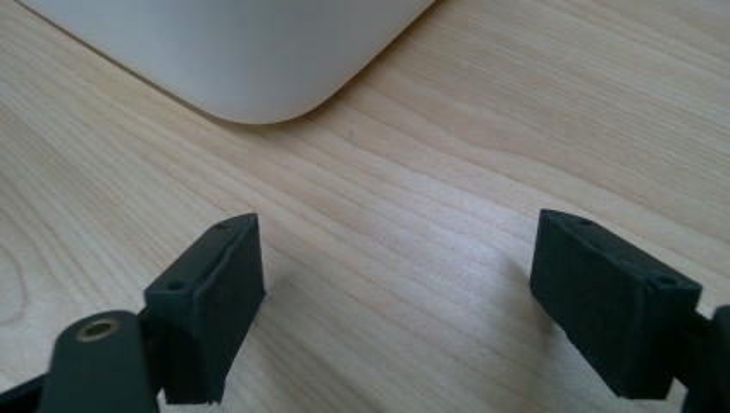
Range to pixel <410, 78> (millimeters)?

150

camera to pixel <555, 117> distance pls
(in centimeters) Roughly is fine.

14

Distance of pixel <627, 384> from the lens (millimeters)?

63

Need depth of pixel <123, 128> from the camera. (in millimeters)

140

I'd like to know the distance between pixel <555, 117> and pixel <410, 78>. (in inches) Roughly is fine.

2

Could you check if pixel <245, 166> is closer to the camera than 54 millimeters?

No.

